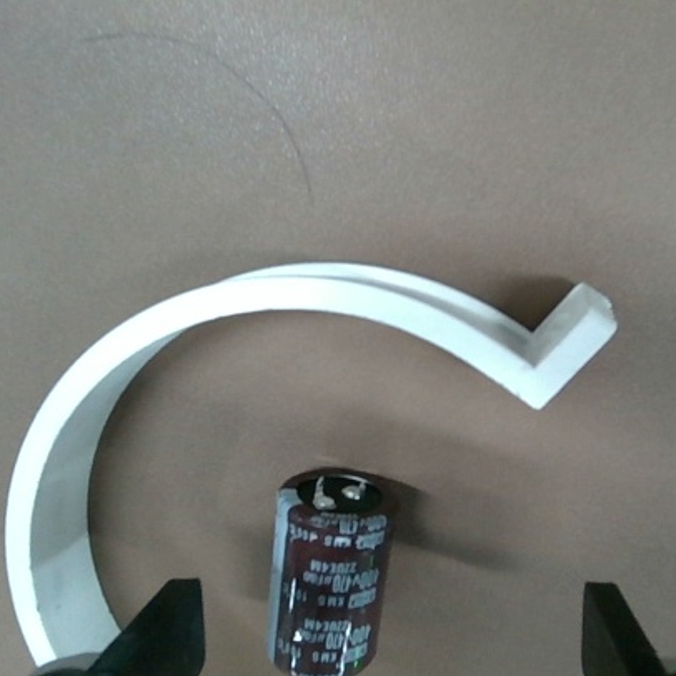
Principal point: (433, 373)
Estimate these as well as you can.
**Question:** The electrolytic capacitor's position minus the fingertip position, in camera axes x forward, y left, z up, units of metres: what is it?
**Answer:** (-0.012, 0.013, 0.028)

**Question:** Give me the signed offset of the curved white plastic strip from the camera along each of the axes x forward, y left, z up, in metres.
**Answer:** (0.173, 0.101, -0.062)

